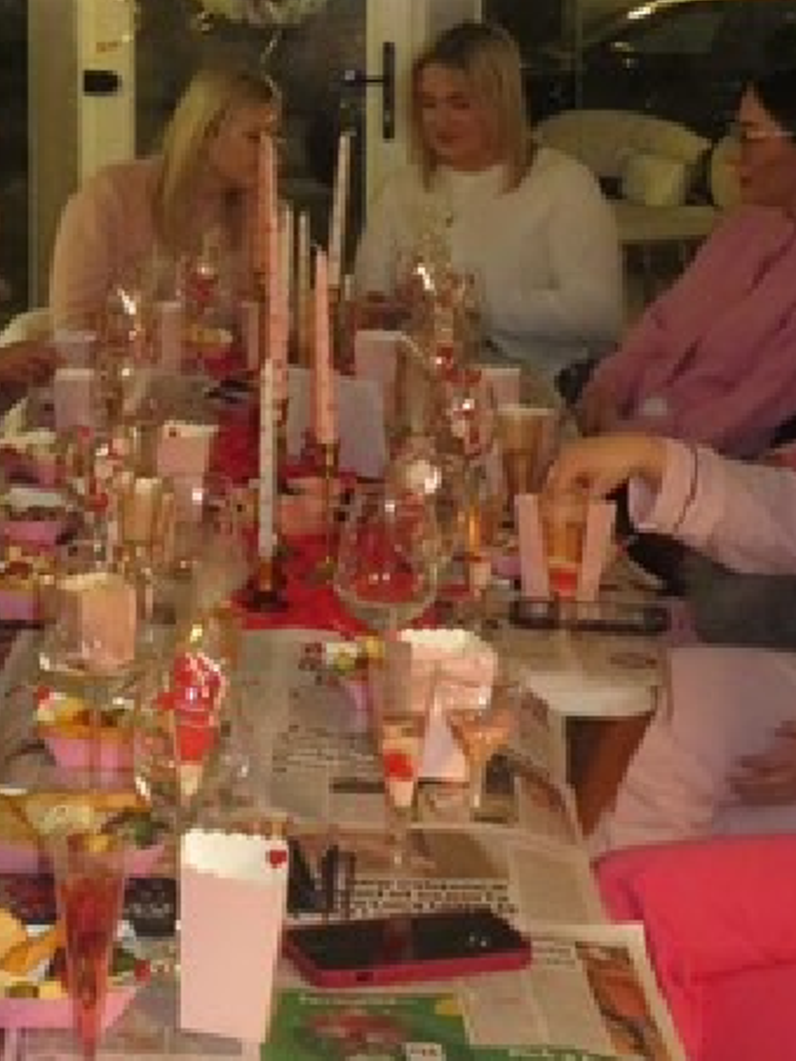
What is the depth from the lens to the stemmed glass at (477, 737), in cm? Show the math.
Edges: (459, 688), (483, 807)
Real size across the view ≈ 10.5 cm
Size in pixels = √((483 − 459)² + (807 − 688)²) = 121 px
Focal length ≈ 2640 px
Depth = focal length × real size ÷ size in pixels = 2640 × 10.5 ÷ 121 = 229.1 cm
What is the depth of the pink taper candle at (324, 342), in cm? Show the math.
Edges: (322, 250), (327, 460)
Real size across the view ≈ 25.0 cm
Size in pixels = √((327 − 322)² + (460 − 250)²) = 210 px
Depth = focal length × real size ÷ size in pixels = 2640 × 25.0 ÷ 210 = 314.3 cm
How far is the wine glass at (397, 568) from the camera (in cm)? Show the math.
Edges: (382, 484), (382, 635)
Real size across the view ≈ 15.6 cm
Size in pixels = 635 − 484 = 151 px
Depth = focal length × real size ÷ size in pixels = 2640 × 15.6 ÷ 151 = 272.7 cm
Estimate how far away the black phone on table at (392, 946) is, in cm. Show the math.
Edges: (286, 959), (526, 937)
Real size across the view ≈ 17.4 cm
Size in pixels = √((526 − 286)² + (959 − 937)²) = 241 px
Depth = focal length × real size ÷ size in pixels = 2640 × 17.4 ÷ 241 = 190.6 cm
